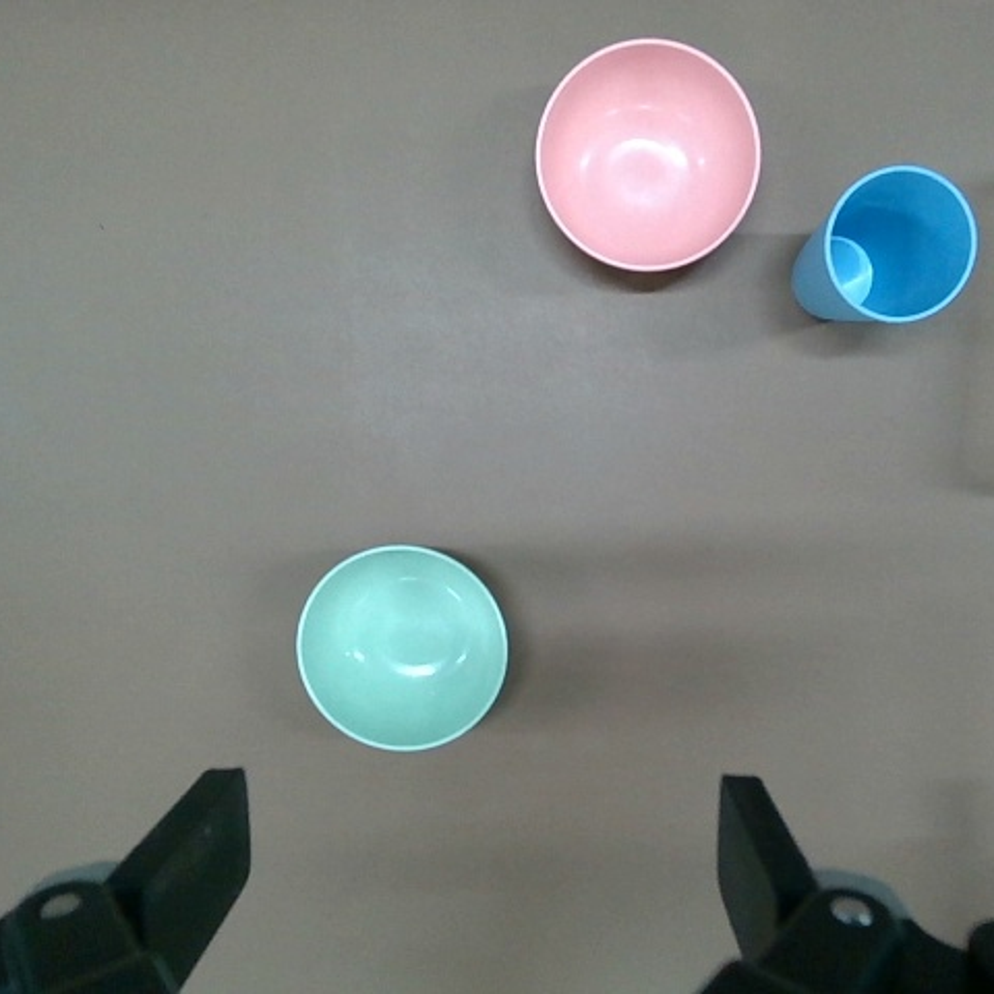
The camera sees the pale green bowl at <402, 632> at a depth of 56 centimetres.
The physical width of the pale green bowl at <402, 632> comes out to 13 centimetres.
